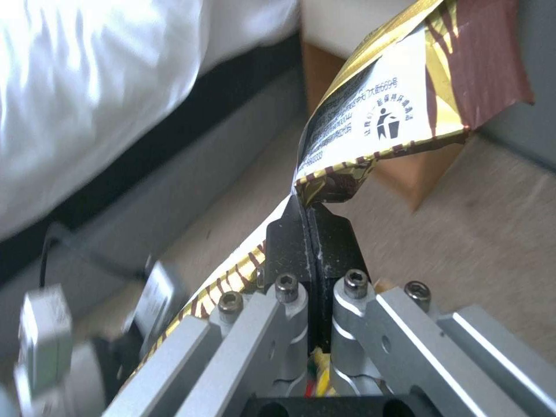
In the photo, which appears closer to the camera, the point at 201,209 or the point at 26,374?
the point at 26,374

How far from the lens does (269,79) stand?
921 millimetres

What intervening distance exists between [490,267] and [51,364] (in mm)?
813

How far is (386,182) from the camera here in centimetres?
82.0

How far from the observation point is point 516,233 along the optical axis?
0.682 m

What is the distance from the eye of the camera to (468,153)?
0.841 metres

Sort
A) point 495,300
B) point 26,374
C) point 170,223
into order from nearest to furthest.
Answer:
point 26,374, point 495,300, point 170,223

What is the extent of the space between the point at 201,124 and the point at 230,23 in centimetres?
22.1

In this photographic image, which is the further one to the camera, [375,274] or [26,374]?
[375,274]

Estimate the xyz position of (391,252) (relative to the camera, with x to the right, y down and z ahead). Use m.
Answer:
(0.298, 0.087, 0.738)

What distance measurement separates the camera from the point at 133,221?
765 millimetres

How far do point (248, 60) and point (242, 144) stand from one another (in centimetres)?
20.1

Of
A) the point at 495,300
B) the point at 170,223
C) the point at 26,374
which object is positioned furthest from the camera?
the point at 170,223

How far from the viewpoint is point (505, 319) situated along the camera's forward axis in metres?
0.593

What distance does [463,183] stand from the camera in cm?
79.6

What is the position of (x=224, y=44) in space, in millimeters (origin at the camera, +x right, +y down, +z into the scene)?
(-148, -338, 774)

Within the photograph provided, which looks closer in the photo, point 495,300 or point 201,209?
point 495,300

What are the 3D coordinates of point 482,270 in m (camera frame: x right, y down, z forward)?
(0.485, 0.111, 0.662)

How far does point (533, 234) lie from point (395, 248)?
31.6cm

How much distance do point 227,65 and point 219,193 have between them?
30.8 centimetres

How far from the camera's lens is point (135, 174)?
2.442 ft

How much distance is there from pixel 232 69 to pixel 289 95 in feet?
0.909

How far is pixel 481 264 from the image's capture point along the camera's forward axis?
669 millimetres
